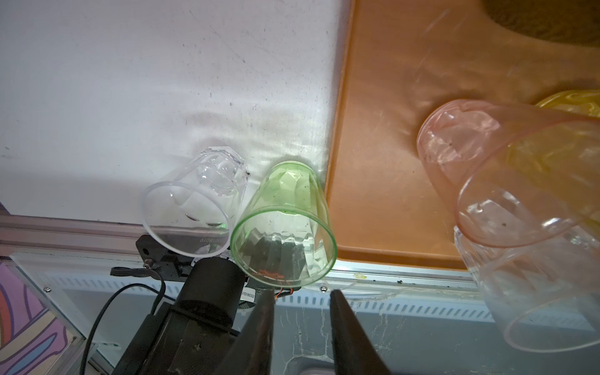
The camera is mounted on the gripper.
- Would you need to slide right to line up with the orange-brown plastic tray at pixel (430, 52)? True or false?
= true
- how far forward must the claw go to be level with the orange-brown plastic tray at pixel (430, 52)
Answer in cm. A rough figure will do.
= 10
